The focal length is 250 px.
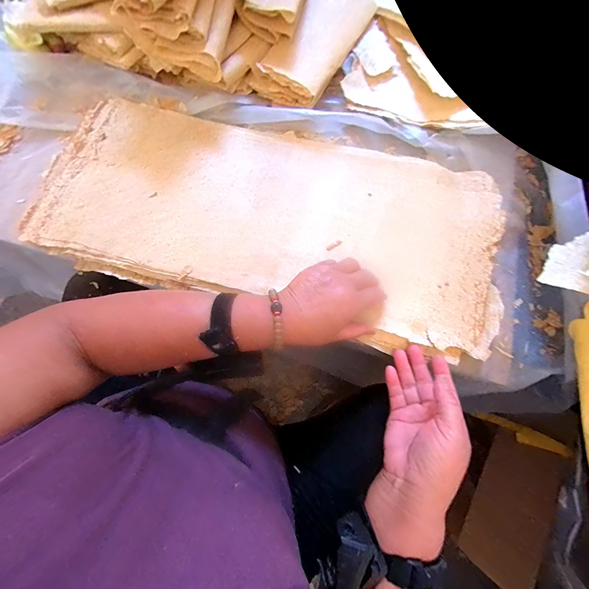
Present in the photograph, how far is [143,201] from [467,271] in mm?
507

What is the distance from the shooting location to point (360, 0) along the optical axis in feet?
1.506

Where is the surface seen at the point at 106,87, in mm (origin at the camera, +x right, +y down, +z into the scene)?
(-340, -375, 461)

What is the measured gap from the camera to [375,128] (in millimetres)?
424

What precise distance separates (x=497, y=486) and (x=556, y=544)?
0.122m

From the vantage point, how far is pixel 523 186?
429 millimetres

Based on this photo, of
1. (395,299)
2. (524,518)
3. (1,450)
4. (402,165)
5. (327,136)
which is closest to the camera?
(1,450)

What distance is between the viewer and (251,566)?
0.187 metres

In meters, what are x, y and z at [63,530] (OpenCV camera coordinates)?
(-0.135, 0.137, 0.148)

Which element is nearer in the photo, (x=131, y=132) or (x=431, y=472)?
(x=431, y=472)

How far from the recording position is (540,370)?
0.363m

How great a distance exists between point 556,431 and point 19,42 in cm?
122.8

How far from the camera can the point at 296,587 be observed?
0.639 feet

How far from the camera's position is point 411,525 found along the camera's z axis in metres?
0.231

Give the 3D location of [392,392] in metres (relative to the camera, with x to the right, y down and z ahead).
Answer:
(0.125, 0.125, 0.323)

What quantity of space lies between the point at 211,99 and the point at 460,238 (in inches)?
18.43

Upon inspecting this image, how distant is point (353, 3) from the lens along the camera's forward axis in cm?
45.6

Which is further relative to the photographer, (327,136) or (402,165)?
(327,136)

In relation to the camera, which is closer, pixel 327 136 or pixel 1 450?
pixel 1 450

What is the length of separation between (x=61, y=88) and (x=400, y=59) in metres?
0.600

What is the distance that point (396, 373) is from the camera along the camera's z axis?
326 millimetres

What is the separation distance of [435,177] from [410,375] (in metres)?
0.312

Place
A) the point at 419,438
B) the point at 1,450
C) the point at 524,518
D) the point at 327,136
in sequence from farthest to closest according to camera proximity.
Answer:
the point at 524,518
the point at 327,136
the point at 419,438
the point at 1,450
